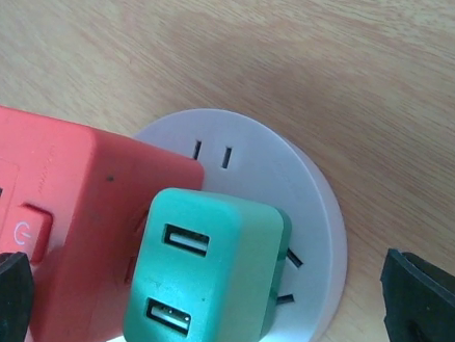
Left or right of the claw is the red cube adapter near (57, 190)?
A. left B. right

A. left

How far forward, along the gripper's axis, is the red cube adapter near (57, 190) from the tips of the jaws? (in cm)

1.3 cm

